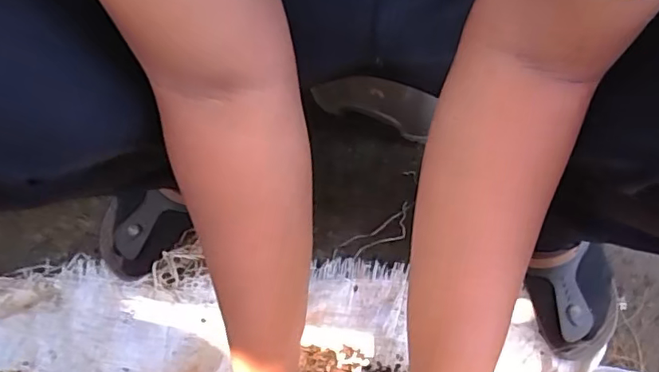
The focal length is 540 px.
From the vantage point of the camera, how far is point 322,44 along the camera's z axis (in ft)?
1.508

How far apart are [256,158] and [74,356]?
0.455 meters

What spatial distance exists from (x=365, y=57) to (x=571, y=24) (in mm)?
190

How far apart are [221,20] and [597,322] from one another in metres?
0.535

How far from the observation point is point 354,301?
67.0cm

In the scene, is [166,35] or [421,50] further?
[421,50]

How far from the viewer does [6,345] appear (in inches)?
27.81

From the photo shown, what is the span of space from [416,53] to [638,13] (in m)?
0.180

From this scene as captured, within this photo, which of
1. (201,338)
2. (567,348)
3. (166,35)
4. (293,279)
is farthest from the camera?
(201,338)

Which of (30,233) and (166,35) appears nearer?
(166,35)

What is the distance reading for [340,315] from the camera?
2.196 feet

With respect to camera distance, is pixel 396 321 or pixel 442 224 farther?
pixel 396 321

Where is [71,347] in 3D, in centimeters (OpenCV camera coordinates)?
(-30.9, 20.0, 69.3)

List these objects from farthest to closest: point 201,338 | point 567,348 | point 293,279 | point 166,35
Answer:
point 201,338
point 567,348
point 293,279
point 166,35

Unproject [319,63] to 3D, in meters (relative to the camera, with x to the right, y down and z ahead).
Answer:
(-0.004, -0.100, 0.471)

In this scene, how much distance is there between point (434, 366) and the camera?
33.6 centimetres

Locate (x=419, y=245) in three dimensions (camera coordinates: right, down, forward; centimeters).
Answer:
(6.4, 4.2, 37.1)

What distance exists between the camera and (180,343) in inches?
26.91

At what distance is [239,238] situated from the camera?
40.5 centimetres

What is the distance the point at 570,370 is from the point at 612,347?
7.4 centimetres

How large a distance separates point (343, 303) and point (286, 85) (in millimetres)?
360

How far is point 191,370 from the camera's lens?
0.664 m

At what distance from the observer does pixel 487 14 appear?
1.152 feet
